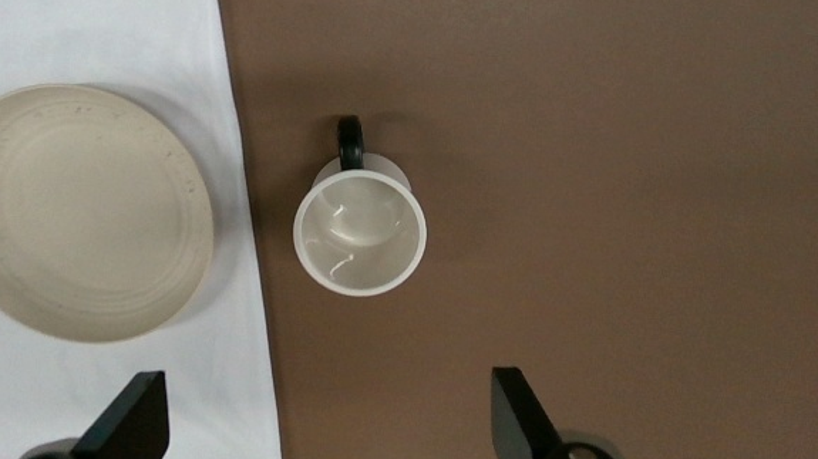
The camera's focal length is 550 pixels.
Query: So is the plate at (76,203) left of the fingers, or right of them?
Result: left
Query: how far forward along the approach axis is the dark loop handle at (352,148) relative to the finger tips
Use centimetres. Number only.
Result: 24.7
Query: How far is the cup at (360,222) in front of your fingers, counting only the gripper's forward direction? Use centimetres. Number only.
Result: 31.5
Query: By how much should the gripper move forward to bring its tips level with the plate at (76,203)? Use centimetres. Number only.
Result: 30.8
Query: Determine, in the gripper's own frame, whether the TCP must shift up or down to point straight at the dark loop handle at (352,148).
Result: up
